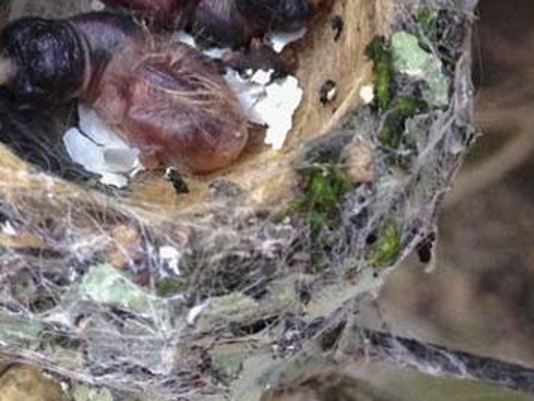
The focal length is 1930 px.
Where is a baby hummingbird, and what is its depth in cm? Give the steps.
Location: (126, 84)
Edge pixels: (3, 36), (246, 135)
Apparent size = sqrt((246 - 3)**2 + (135 - 36)**2) = 262 px
Actual size ~ 1.8 cm
Depth = focal length * actual size / apparent size = 1930 * 1.8 / 262 = 13.3 cm
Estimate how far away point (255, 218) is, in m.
0.11
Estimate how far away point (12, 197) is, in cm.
11.5
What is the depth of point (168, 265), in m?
0.11
